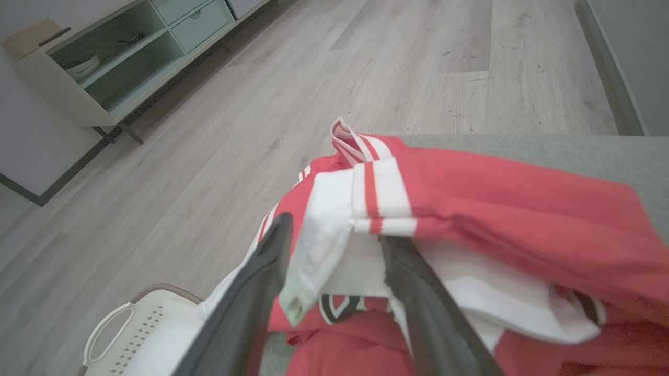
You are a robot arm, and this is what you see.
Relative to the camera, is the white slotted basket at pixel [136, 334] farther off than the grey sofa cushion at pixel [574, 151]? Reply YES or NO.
YES
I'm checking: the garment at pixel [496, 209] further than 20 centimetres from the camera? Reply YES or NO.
NO
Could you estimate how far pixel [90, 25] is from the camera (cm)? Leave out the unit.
101.5
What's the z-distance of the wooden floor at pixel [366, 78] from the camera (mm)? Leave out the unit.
1008
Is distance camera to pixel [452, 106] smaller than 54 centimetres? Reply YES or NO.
NO
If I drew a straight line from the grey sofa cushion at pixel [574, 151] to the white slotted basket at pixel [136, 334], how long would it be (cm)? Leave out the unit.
70.2
